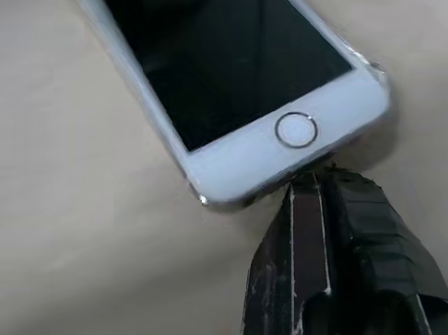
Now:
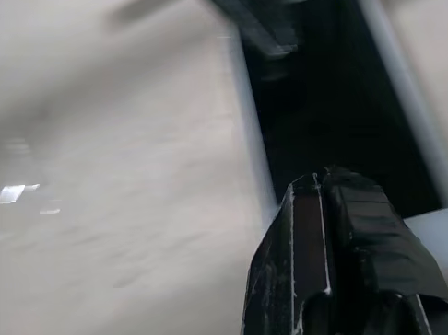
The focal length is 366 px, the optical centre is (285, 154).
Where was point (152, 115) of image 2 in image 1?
out of view
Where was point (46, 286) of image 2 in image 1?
out of view
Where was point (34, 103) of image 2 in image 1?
out of view
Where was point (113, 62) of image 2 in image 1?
out of view
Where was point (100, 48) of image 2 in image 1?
out of view
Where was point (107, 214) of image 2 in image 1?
out of view
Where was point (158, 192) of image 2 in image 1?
out of view
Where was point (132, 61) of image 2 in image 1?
out of view
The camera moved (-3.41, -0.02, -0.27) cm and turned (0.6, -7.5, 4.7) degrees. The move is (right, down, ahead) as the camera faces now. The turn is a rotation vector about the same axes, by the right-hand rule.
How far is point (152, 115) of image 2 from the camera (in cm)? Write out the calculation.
Same point in image 1: out of view, so can't triangulate
Depth by eye: about 13.1 cm
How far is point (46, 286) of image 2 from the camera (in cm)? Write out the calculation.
Same point in image 1: out of view, so can't triangulate
Depth by eye: about 11.3 cm
